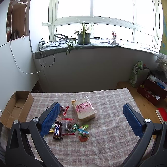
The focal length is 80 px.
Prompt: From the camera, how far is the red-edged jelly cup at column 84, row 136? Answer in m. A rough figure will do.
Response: 0.25 metres.

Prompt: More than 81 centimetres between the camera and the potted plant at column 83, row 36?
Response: No.

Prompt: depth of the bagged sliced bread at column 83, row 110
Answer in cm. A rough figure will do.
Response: 33 centimetres.

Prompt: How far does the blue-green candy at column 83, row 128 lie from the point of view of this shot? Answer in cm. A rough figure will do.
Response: 27 centimetres.

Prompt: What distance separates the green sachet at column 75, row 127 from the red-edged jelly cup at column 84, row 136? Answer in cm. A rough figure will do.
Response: 6 centimetres.

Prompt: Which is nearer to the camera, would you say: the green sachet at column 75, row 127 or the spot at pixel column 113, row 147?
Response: The spot at pixel column 113, row 147.

